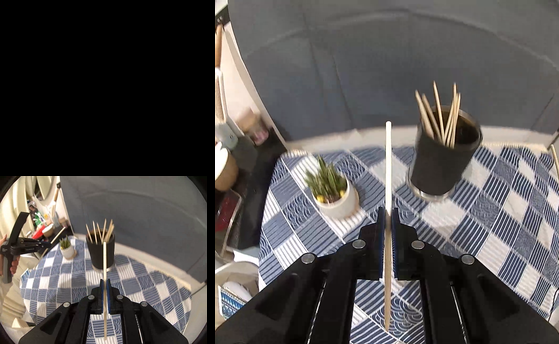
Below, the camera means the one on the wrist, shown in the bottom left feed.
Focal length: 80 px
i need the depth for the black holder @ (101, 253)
The black holder @ (101, 253) sits about 27.7 centimeters away.

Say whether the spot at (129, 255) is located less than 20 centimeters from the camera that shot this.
no

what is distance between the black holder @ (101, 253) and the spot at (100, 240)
Best guess: 7.0 centimeters.

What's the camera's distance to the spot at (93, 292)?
Close to 8.7 centimeters.

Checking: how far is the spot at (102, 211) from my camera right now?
Around 35.8 centimeters.

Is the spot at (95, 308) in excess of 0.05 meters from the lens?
yes

